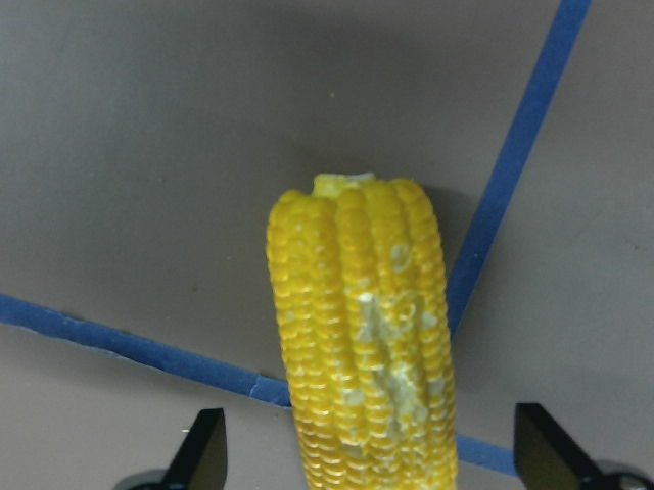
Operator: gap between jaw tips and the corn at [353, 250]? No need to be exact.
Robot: 3in
